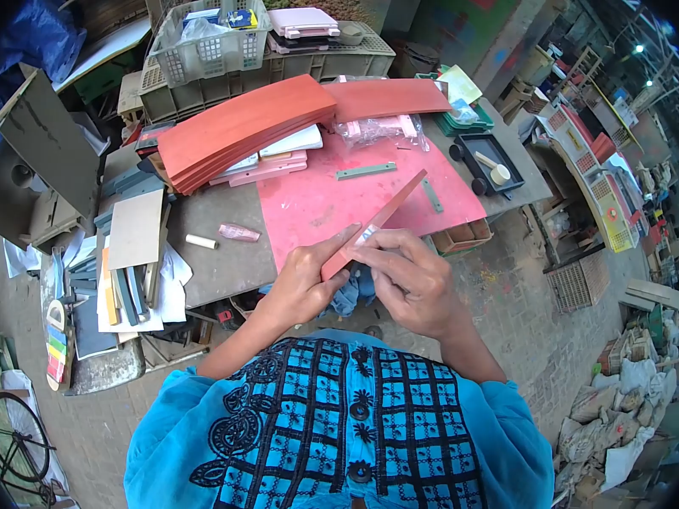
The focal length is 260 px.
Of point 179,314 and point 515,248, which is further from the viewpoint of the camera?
point 515,248

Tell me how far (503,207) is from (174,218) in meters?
0.991

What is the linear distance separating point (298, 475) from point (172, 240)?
592 millimetres

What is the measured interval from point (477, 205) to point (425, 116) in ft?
1.273

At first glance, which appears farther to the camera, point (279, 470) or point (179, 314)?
point (179, 314)

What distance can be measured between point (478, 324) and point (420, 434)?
1435 millimetres

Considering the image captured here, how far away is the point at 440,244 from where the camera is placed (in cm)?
91.2

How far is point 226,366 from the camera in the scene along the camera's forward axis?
0.935 ft

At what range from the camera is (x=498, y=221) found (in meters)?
1.613

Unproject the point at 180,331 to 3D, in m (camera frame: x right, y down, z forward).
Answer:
(-0.734, 0.351, 1.000)

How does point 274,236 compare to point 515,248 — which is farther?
point 515,248

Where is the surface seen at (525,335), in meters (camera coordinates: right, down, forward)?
(1.315, 0.560, 1.429)

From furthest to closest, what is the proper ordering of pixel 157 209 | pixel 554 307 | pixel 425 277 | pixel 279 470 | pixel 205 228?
1. pixel 554 307
2. pixel 205 228
3. pixel 157 209
4. pixel 425 277
5. pixel 279 470

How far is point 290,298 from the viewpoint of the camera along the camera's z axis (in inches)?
10.42

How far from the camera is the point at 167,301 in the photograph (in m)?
0.495

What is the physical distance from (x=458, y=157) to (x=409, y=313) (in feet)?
2.369

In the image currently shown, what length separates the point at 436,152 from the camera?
738 mm

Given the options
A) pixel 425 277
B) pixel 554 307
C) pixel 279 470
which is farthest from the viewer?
pixel 554 307

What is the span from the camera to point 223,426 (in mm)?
170

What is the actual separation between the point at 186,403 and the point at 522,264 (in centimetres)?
199.6

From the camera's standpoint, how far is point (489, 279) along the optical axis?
1.487 meters

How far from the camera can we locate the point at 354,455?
156mm

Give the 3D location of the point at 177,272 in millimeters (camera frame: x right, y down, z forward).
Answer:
(-372, 39, 518)
